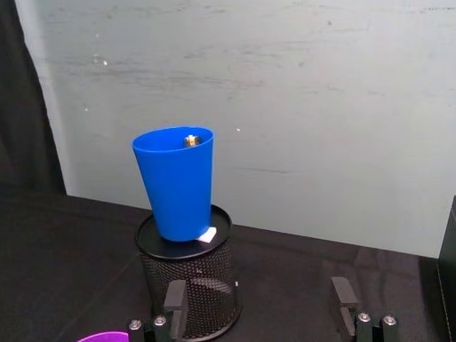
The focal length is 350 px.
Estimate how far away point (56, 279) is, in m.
0.400
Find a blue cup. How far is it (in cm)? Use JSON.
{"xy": [174, 169], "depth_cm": 24.7}
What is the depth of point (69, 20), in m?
0.799
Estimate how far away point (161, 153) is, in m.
0.242
